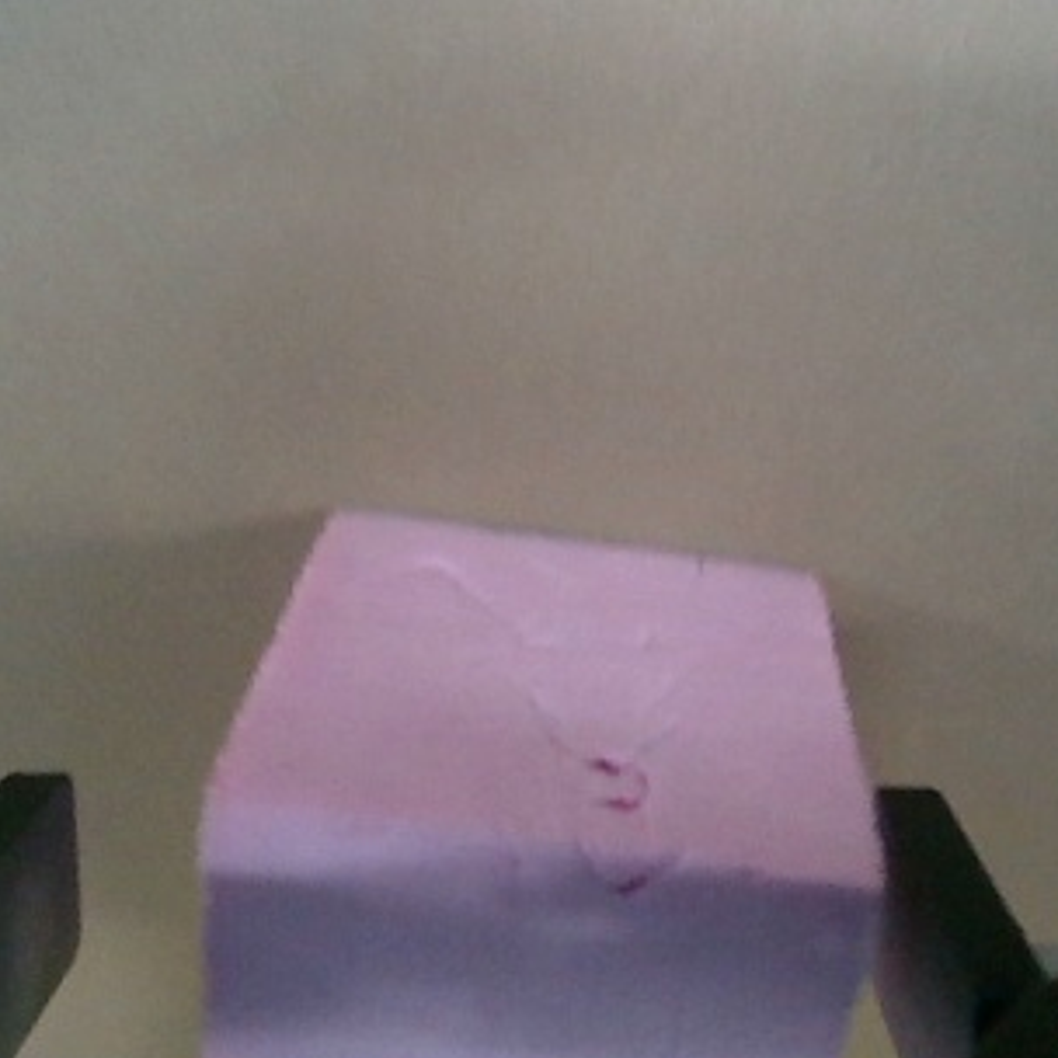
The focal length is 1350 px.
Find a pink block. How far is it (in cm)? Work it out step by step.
Location: (544, 861)
Endpoints: (203, 838), (878, 853)
Size in the image = √((878 − 203)² + (853 − 838)²) = 675 px
Real size ≈ 6.1 cm
Depth = focal length × real size ÷ size in the image = 1350 × 6.1 ÷ 675 = 12.2 cm
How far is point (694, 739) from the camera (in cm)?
13.7
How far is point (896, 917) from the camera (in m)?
0.137
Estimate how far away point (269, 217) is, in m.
0.160
